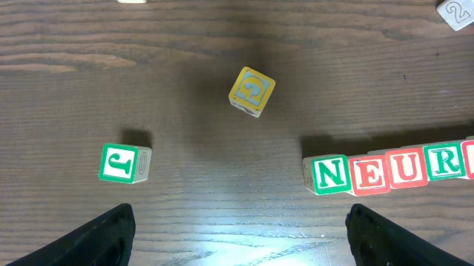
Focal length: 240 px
Give the depth of the yellow-faced cube at [252, 89] relative to the camera.
(a) 94 mm
(b) 414 mm
(c) 869 mm
(d) 198 mm
Answer: (d) 198 mm
Are the gripper and the yellow-faced cube at [252, 89] aligned to within 40 mm?
(a) Yes
(b) No
Answer: (a) Yes
How far should I advance the hand so its fingertips are level with the green cube at [443, 154]?
(a) 93 mm
(b) 63 mm
Answer: (a) 93 mm
For alignment with the green cube at [443, 154], is a left correction of the hand required?
(a) Yes
(b) No
Answer: (b) No
State the lateral offset of the pale-sided cube at [126, 161] with respect to the gripper tips.
(a) left by 91 mm
(b) right by 91 mm
Answer: (a) left by 91 mm
